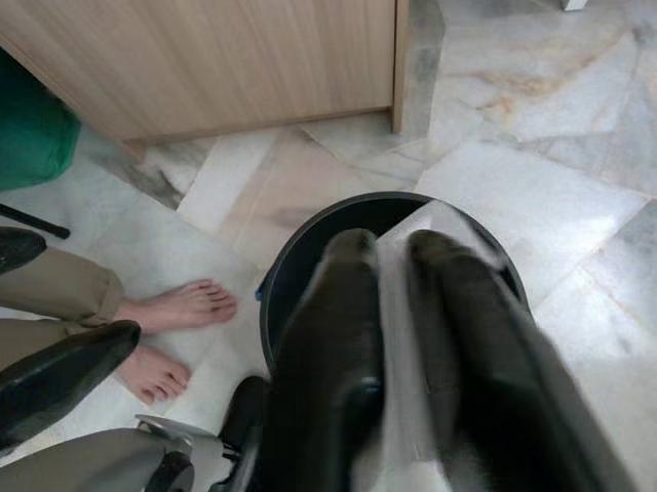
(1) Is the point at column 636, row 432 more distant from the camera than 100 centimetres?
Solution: no
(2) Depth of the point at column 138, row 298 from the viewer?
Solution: approx. 81.7 centimetres
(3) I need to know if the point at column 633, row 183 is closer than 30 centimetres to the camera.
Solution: no
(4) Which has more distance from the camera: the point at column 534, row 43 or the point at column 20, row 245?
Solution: the point at column 534, row 43
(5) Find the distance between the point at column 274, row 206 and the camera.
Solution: approx. 83.6 centimetres
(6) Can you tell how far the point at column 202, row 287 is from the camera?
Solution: approx. 78.9 centimetres
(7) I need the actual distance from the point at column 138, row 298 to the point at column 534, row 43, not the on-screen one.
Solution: approx. 97.4 centimetres
